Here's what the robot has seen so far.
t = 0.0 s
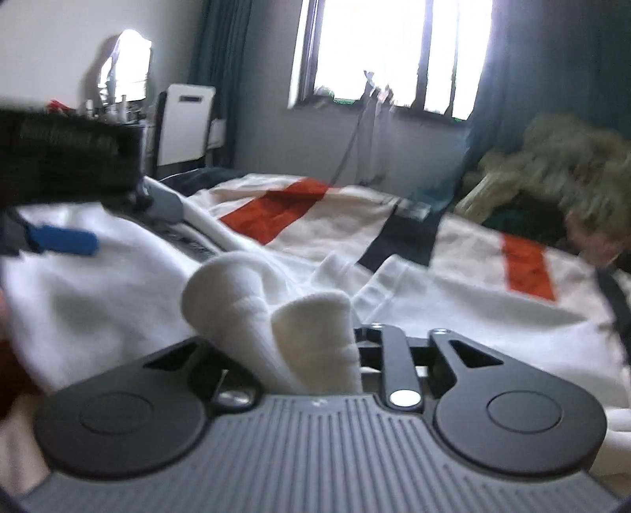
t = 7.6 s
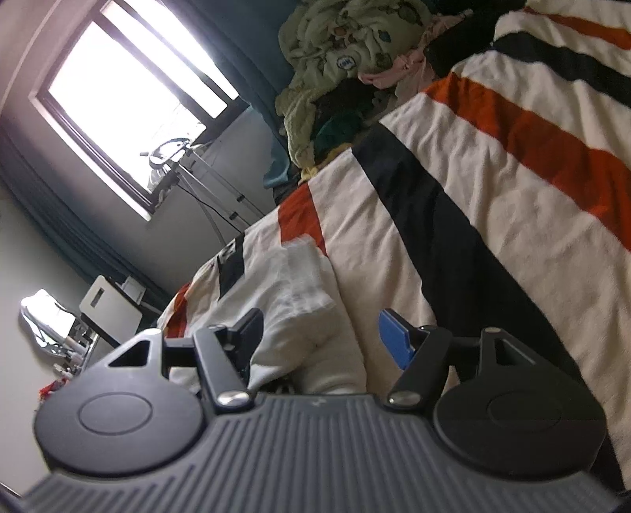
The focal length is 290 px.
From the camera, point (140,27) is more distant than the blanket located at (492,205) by 0.9 m.
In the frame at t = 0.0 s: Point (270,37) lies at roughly 1.5 m from the camera.
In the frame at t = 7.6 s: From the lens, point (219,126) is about 1.6 m away.
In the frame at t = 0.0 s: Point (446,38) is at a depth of 1.3 m.
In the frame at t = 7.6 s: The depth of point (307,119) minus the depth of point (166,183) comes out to -0.6 m.
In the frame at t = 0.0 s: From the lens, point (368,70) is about 1.1 m away.
